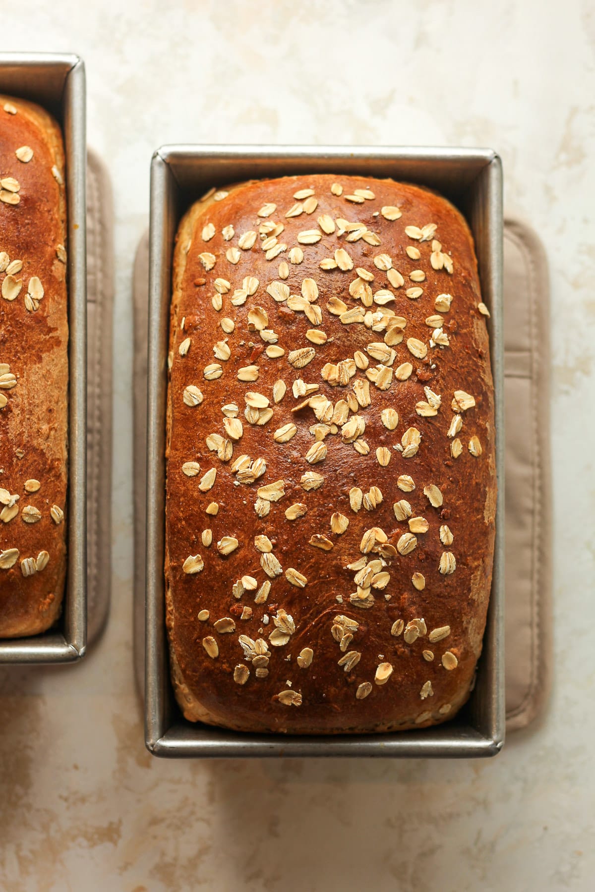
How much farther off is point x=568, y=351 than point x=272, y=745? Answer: Around 8.1 cm
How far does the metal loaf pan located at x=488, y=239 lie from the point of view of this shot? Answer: Around 43.0 cm
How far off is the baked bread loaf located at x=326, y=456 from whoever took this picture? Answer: Around 40.3 cm
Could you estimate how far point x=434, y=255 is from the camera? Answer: Around 41.9 cm
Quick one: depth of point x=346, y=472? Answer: Around 40.3 cm
